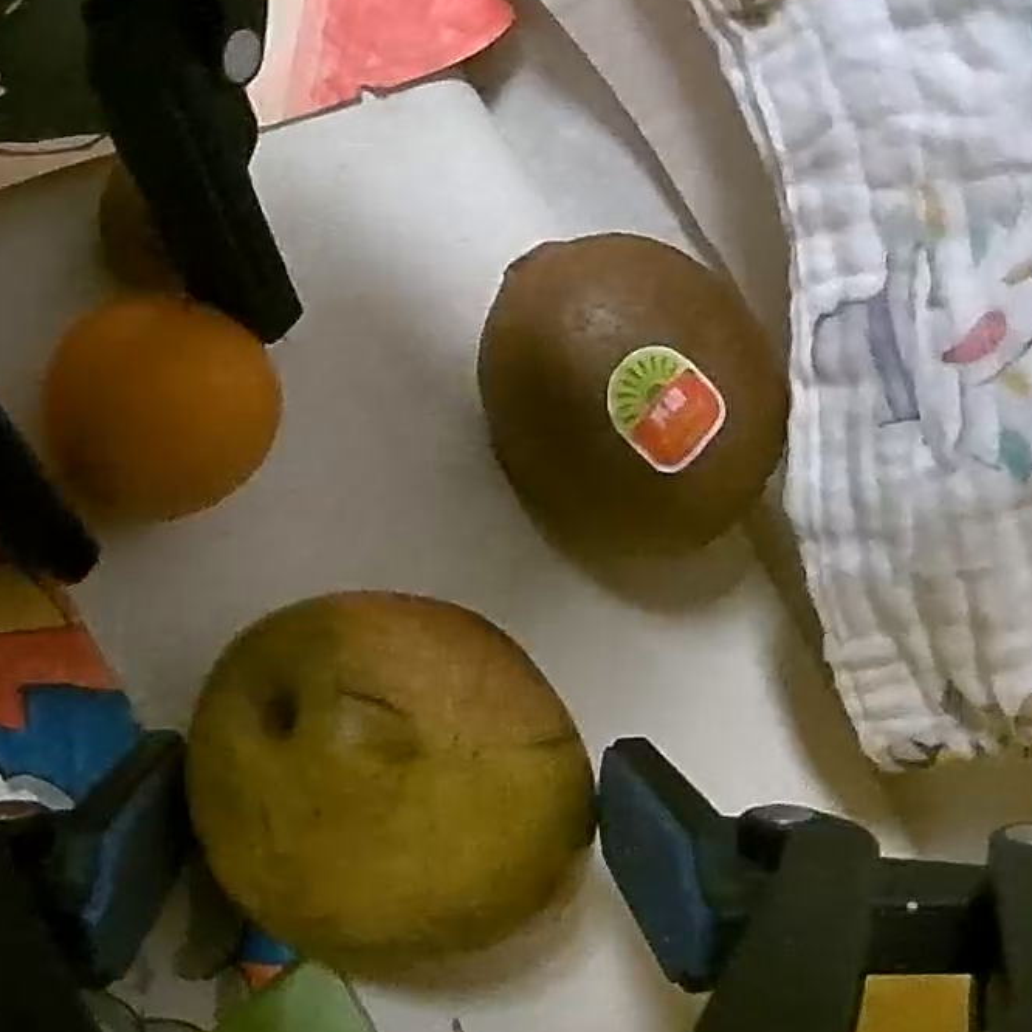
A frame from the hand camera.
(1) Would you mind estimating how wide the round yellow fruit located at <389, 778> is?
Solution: 5.2 cm
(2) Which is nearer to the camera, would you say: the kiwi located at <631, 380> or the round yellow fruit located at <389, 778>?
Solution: The round yellow fruit
